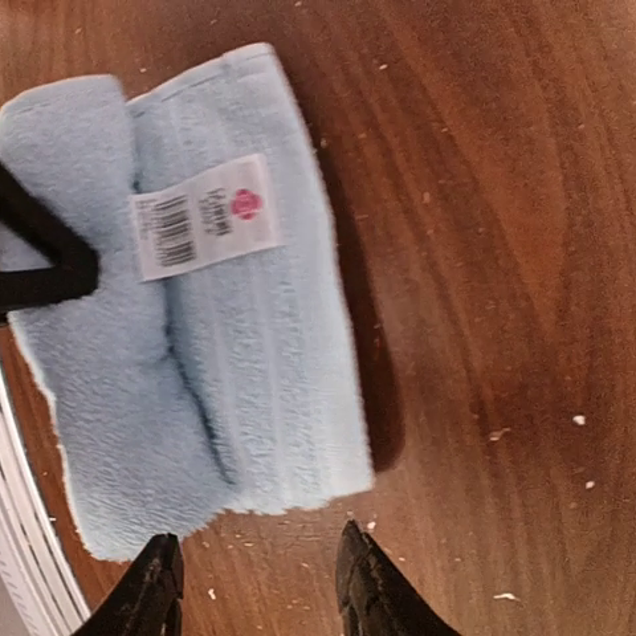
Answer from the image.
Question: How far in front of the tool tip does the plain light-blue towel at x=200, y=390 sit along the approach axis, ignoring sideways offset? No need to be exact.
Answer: around 0.06 metres

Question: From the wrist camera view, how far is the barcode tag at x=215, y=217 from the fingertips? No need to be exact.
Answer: around 0.10 metres

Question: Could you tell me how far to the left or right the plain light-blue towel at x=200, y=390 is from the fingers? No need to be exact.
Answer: 0.02 metres left

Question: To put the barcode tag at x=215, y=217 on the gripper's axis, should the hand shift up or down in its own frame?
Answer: up

